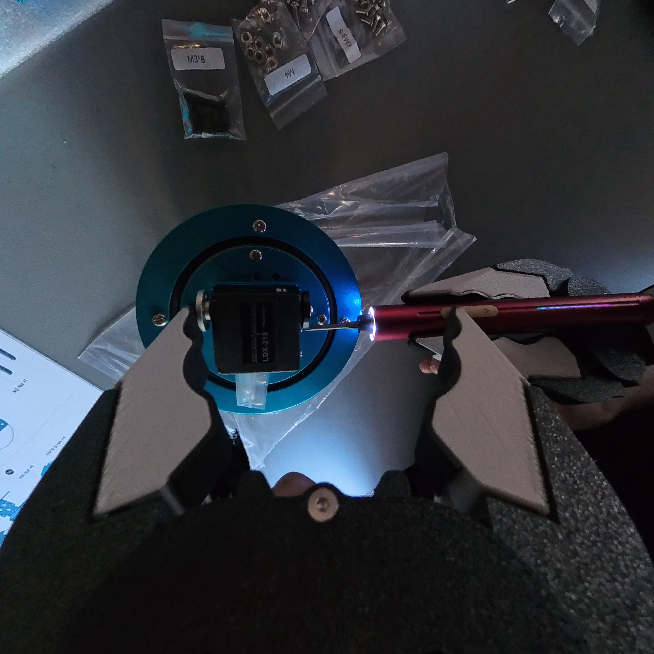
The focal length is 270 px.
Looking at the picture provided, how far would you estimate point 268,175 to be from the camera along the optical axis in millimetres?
198

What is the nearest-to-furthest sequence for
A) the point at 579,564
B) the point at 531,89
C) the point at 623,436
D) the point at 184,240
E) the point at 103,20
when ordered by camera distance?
the point at 579,564 → the point at 184,240 → the point at 103,20 → the point at 531,89 → the point at 623,436

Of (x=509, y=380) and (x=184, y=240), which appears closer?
(x=509, y=380)

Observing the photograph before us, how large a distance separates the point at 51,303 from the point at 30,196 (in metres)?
0.070

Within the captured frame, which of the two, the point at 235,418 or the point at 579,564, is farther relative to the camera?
the point at 235,418

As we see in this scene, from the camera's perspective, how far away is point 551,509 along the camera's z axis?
0.055 metres

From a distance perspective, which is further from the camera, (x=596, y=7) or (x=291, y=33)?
(x=596, y=7)

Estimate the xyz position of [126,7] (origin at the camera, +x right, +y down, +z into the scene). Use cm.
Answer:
(-11.5, -18.3, 15.7)

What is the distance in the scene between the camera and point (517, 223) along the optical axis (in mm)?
250

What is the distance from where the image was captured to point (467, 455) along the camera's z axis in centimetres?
6.4

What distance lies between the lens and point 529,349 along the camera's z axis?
6.06 inches

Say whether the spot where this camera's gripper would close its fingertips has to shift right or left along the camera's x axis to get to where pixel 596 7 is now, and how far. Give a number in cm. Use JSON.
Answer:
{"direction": "right", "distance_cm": 20.0}

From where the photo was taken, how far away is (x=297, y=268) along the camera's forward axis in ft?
0.476

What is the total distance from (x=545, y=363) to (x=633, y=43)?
0.286 metres

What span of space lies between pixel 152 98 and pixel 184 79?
0.076 feet

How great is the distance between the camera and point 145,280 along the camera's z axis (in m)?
0.136

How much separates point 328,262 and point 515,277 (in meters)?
0.120

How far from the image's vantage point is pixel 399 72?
19.4 cm

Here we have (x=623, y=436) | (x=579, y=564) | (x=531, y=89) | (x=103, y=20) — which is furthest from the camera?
(x=623, y=436)

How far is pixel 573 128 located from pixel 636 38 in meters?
0.076

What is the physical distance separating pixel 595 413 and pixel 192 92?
37.4cm

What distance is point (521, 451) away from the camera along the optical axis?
6.5 cm

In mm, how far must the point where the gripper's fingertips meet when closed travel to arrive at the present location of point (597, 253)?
307

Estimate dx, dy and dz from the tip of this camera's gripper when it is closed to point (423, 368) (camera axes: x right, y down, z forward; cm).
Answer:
(8.6, 5.1, 9.3)

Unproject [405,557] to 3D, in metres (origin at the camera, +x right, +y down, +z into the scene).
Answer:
(0.013, 0.038, 0.045)

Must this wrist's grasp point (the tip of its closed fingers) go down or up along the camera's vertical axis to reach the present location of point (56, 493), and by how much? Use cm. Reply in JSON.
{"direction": "down", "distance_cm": 4.9}

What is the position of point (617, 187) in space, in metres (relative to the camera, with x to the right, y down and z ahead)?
(0.274, -0.132, 0.259)
